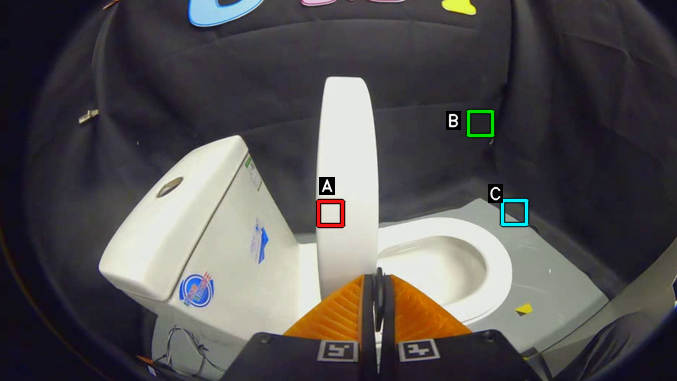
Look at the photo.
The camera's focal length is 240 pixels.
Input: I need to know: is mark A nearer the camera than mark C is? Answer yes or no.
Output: Yes.
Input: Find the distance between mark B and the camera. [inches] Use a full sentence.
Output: From where the picture was taken, mark B is about 34.4 in away.
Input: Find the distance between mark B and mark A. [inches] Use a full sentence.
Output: The distance of mark B from mark A is about 40.2 in.
